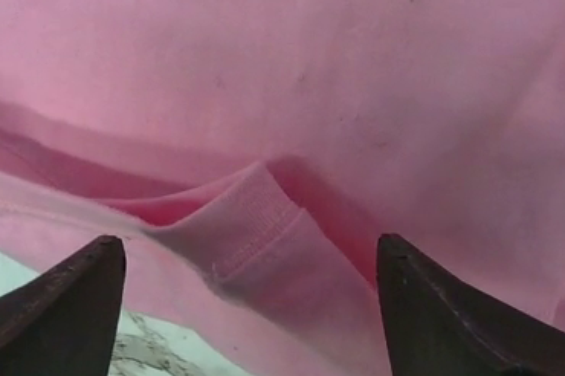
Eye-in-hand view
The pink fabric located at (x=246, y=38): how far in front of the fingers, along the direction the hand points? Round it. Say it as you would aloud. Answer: Two inches.
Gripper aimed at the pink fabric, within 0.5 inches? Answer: Nope.
